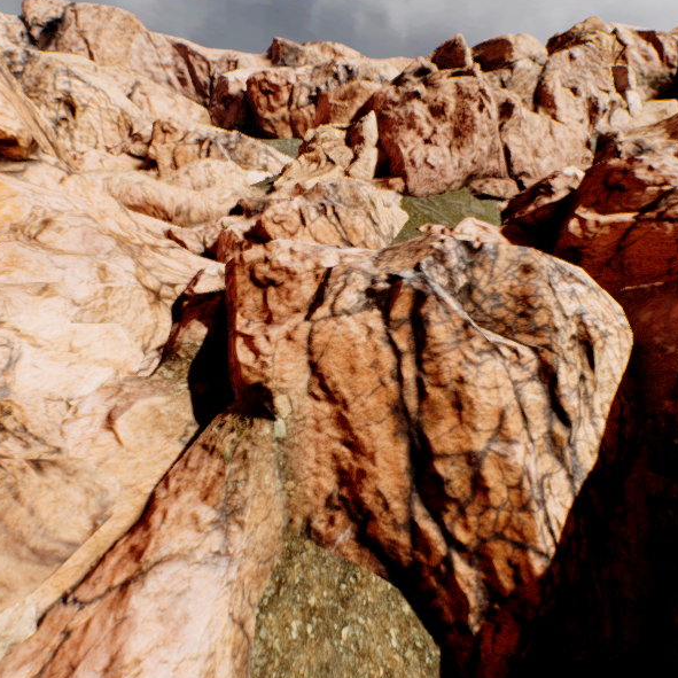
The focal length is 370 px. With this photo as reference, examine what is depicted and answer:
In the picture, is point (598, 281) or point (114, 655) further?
point (598, 281)

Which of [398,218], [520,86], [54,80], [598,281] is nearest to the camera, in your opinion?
[598,281]

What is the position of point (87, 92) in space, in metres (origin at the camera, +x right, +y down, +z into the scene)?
(-29.67, -29.08, 42.98)

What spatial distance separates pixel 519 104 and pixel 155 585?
2652 cm

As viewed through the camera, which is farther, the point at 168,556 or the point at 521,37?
the point at 521,37

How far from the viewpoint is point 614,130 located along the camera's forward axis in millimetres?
27558

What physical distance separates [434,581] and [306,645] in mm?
2947

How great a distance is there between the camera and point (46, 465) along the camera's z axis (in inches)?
307

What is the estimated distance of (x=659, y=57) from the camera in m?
32.8

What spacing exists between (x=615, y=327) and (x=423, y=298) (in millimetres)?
5756

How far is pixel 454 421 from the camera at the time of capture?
327 inches

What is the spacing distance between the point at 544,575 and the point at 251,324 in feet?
29.2

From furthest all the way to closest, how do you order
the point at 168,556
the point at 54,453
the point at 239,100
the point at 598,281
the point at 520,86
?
the point at 239,100 > the point at 520,86 > the point at 598,281 > the point at 54,453 > the point at 168,556

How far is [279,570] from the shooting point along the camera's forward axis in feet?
27.2

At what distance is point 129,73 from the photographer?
200 feet

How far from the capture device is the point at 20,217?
37.7 ft

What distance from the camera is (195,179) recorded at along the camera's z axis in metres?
21.0

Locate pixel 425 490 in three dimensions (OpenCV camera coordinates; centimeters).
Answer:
(193, 342, 830)

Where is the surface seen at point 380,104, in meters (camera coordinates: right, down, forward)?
(2.50, -14.29, 22.53)

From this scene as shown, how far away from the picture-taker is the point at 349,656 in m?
7.44

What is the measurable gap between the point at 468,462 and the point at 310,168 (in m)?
19.1

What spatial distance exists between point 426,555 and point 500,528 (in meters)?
1.73

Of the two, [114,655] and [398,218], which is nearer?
[114,655]
